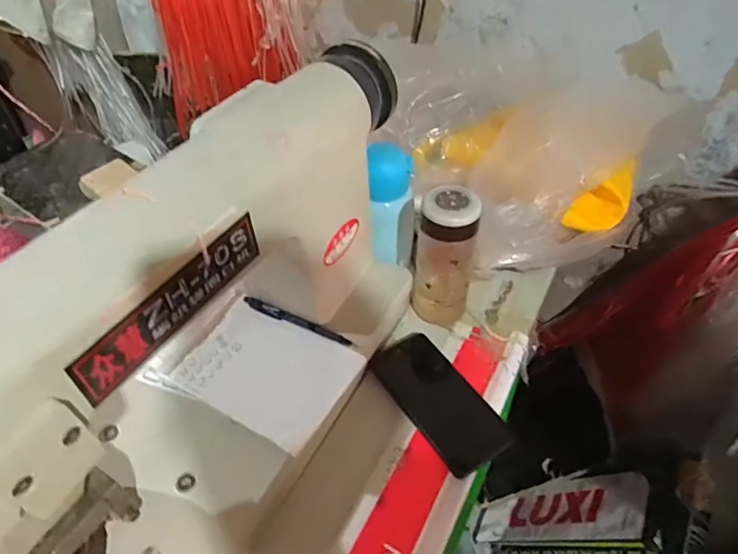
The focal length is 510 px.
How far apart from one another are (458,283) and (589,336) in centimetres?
56.8

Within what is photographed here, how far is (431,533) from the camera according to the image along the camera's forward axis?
1.554ft

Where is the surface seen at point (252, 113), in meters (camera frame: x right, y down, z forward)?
(-0.094, -0.131, 0.412)

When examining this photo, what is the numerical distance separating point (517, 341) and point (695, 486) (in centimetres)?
35.6

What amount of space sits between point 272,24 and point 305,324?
2.005 ft

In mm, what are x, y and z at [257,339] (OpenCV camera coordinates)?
(-120, 68, 555)

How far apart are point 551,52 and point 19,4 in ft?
3.936

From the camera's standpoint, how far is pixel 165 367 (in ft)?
1.736

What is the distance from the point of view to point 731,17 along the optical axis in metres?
0.682

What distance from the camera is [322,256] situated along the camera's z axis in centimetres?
52.5

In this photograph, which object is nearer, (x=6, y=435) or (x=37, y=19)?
(x=6, y=435)

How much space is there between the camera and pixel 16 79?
1605mm

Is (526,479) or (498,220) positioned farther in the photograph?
(526,479)

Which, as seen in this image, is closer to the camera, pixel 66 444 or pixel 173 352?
pixel 66 444

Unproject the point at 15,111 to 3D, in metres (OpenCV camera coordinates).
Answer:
(-1.169, -0.548, 1.707)

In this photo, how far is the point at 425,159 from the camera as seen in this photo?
66.9 centimetres

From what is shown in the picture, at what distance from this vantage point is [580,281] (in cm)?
104.6

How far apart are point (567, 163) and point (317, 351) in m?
0.344

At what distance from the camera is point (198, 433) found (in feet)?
1.606

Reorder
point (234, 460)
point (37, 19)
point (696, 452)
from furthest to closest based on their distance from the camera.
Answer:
point (37, 19) > point (696, 452) > point (234, 460)

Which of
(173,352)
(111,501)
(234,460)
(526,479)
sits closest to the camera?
(111,501)

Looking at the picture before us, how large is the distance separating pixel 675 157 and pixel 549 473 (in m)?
0.628

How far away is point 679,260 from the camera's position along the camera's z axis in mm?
855
